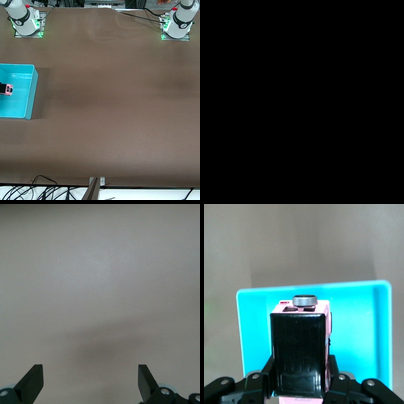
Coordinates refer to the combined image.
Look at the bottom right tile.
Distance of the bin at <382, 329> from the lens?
34.2 centimeters.
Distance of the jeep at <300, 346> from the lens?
13.3 centimeters.
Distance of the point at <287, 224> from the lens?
41.7 centimeters.
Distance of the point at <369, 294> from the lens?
36.3 centimeters.
